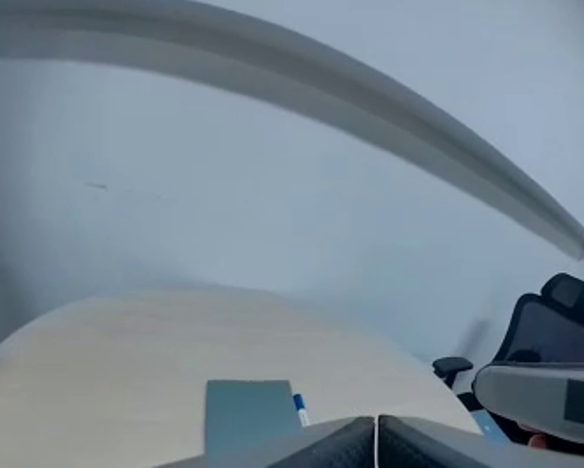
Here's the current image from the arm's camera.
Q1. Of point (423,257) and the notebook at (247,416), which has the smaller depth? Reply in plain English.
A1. Looking at point (423,257) and the notebook at (247,416), what sits nearer the lens is the notebook at (247,416).

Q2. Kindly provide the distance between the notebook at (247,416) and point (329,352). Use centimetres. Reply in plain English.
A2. The actual distance between the notebook at (247,416) and point (329,352) is close to 29.8 cm.

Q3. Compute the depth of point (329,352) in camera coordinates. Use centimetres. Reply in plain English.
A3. Relative to the camera, point (329,352) sits at a depth of 62.5 cm.

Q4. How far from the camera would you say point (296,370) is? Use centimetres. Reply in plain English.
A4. The estimated depth of point (296,370) from the camera is 53.5 cm.

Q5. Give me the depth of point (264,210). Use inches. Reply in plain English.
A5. The estimated depth of point (264,210) from the camera is 34.9 in.

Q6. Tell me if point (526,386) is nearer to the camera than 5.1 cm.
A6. nope

